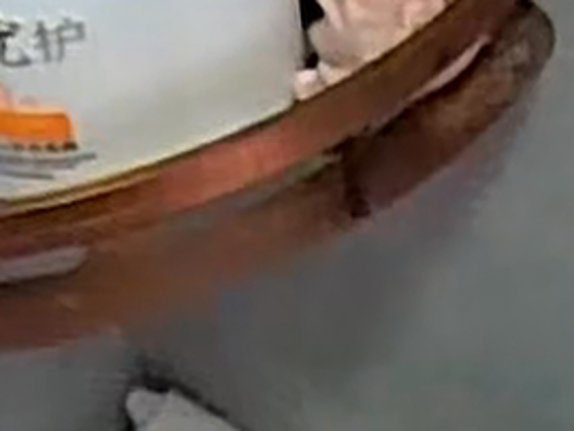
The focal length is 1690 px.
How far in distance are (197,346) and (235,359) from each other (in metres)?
0.020

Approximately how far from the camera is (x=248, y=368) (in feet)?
2.640

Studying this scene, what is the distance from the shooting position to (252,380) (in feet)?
2.653

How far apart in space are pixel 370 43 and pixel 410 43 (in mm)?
13

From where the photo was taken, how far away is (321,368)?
784 mm

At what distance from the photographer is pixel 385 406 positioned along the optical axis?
2.547 feet

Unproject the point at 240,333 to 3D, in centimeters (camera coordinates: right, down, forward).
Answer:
(-2.1, 5.5, 79.7)

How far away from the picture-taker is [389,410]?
77.8cm

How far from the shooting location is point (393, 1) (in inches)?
17.53

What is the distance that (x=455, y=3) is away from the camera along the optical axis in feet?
1.494

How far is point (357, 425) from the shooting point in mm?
799

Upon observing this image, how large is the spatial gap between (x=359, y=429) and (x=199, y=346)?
8.5cm

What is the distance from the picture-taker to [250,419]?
2.690 feet

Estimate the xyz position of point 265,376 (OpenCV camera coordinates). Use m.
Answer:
(-0.010, 0.075, 0.804)

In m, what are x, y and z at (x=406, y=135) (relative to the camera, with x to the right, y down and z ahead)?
(0.034, -0.023, 0.484)
